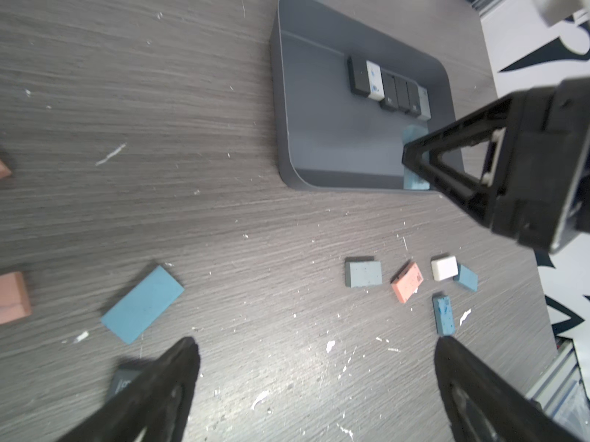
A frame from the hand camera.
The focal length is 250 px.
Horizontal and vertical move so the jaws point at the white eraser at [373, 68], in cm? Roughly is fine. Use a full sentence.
The in-plane displacement between the gripper axis and the white eraser at [373, 68] amounts to 8 centimeters right and 10 centimeters up.
